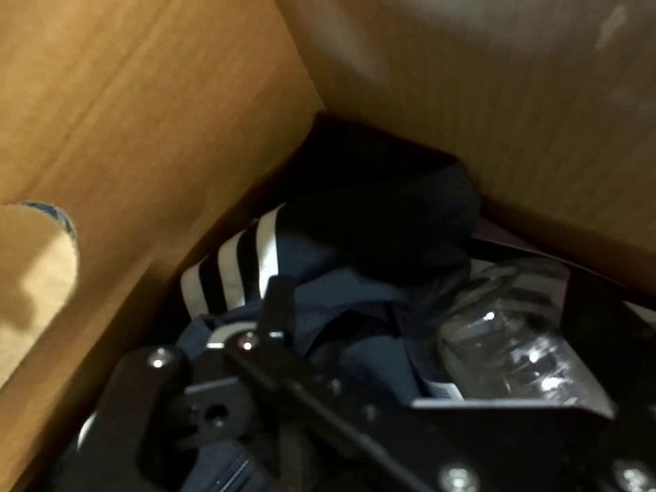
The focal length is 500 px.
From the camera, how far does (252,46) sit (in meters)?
0.18

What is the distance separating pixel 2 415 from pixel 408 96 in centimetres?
19.3

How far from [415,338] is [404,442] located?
4.56 inches

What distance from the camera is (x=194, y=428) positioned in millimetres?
114

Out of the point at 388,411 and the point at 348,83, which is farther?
the point at 348,83

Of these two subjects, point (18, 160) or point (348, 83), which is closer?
point (18, 160)

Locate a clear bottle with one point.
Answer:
(513, 348)

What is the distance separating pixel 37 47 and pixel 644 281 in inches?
8.43

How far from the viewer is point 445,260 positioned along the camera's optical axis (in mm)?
207

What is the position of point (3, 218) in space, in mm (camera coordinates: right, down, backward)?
(-86, -7, -136)

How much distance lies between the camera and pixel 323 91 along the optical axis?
236mm

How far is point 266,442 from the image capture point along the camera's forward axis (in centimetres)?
11.4

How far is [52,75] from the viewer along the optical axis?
12.7 cm

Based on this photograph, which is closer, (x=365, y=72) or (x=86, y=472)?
(x=86, y=472)

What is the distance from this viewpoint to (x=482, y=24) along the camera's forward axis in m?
0.12

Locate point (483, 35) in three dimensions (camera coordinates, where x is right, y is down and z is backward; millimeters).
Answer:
(39, -52, -124)

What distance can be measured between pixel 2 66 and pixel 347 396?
0.11 m

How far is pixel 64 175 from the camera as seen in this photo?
0.488 feet
